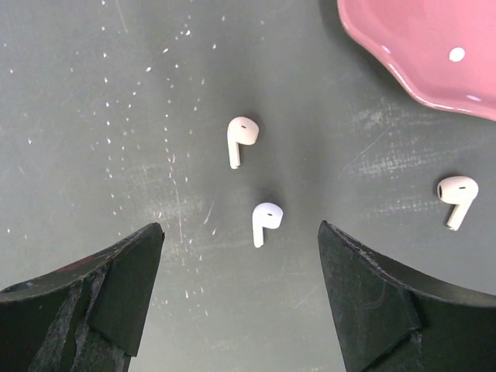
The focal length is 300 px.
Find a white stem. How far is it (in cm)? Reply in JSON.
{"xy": [460, 209], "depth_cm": 16.7}
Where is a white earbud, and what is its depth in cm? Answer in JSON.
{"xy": [459, 190], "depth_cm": 15.9}
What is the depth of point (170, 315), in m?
0.23
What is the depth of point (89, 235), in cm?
22.6
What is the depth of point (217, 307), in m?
0.22
